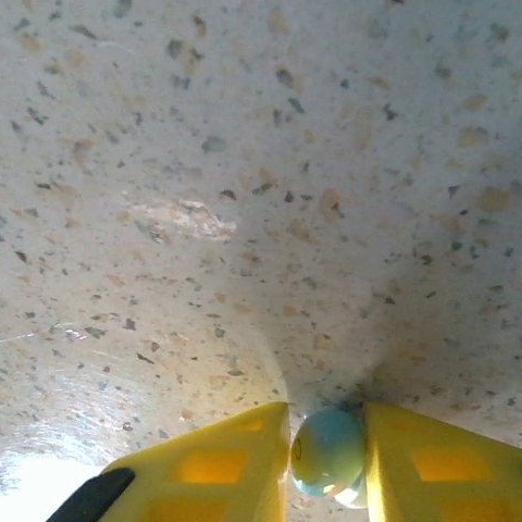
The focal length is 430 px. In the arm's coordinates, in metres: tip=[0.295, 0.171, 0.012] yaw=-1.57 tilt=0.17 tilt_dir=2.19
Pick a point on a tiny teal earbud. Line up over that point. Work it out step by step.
Tiny teal earbud: at (328, 448)
Where the gripper would land: (325, 423)
Offset right in the picture ≈ 0.002 m
Offset up in the picture ≈ 0.003 m
Picture right, in the arm's axes = (cos(yaw), sin(yaw)) = (cos(-1.57), sin(-1.57)) = (0.001, -1.000)
Picture up, in the arm's axes = (-sin(yaw), cos(yaw)) = (1.000, 0.001)
Move = offset right × picture right + offset up × picture up = 0.002 × (0.001, -1.000) + 0.003 × (1.000, 0.001) = (0.003, -0.002) m
Goal = tip + move = (0.295, 0.171) + (0.003, -0.002) = (0.298, 0.169) m
Length of the move = √(0.003² + (-0.002)²) = 0.004 m
Lined up before the move (within 0.02 m)? 0.004 < 0.02, so yes
